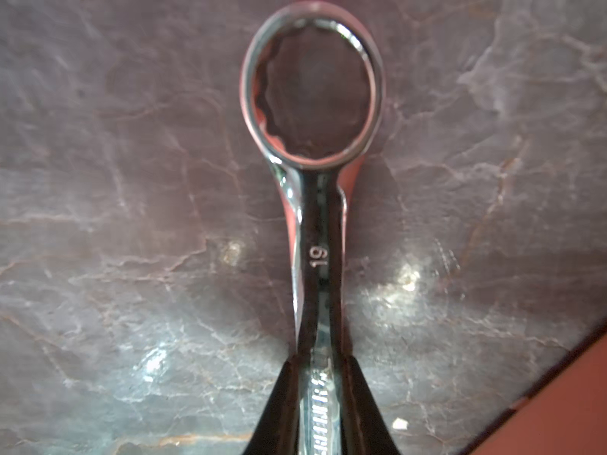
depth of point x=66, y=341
Its depth is about 10.8 cm.
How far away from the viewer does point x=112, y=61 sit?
Point x=112, y=61 sits about 6.5 cm away.
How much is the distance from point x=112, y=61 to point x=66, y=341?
roughly 10.2 cm
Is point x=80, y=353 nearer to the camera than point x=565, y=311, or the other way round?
Point x=565, y=311 is nearer the lens.
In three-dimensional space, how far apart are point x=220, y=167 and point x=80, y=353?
It's about 9.9 cm.
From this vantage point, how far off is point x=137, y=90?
Maybe 6.7 cm.
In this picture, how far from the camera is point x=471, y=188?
I'd say 6.6 cm.
